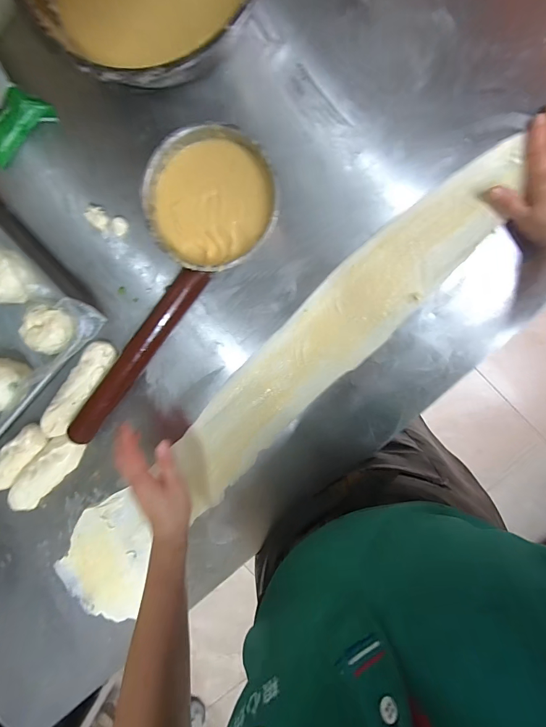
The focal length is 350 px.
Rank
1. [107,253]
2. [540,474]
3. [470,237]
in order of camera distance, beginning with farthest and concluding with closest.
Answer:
[540,474] > [107,253] > [470,237]

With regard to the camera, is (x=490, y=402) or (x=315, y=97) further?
(x=490, y=402)

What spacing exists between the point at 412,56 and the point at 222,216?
31.6cm

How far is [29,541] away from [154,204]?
0.58 m

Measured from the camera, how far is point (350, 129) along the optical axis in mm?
455

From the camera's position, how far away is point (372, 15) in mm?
442

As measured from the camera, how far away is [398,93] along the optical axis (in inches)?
17.51

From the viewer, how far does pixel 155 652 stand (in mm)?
364

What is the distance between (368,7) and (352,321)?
1.306ft

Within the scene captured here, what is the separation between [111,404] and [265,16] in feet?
1.85

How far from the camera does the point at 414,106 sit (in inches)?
17.47

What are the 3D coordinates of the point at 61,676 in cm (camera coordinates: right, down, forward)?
(-40.3, 59.5, 66.1)

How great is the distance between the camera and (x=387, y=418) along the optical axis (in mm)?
490

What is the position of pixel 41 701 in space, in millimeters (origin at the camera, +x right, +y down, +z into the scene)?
(-435, 635, 652)

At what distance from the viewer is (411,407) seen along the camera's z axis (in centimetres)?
48.3

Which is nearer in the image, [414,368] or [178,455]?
[414,368]

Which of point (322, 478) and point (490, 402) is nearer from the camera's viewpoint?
point (322, 478)

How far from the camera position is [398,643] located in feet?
0.61

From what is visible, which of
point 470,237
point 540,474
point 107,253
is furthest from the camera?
point 540,474

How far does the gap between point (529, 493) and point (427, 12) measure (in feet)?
4.74

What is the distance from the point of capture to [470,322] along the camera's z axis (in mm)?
460

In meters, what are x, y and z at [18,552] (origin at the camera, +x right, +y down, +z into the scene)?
(-0.435, 0.323, 0.592)

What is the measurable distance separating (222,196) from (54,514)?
559 mm
